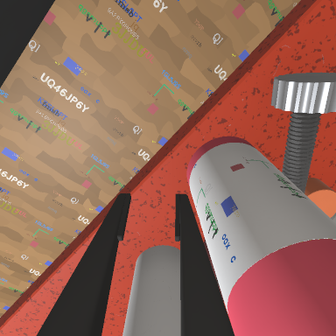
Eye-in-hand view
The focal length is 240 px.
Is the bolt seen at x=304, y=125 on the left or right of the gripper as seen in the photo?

right

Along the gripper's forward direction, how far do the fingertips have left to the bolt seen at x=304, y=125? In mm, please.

around 58 millimetres

